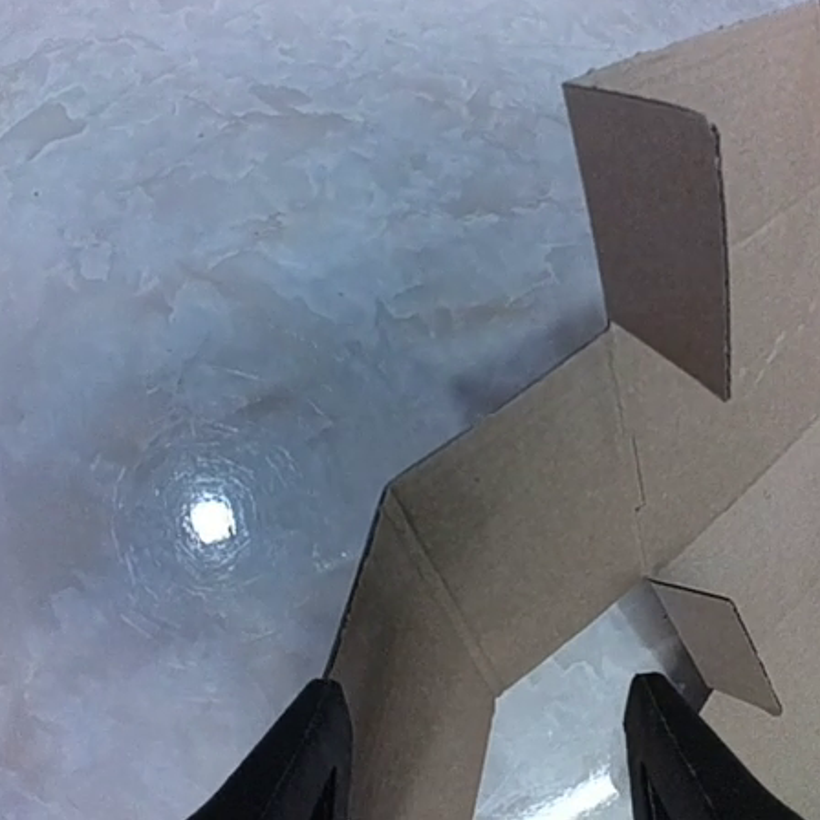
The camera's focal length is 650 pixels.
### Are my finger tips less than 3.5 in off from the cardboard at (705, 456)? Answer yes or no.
no

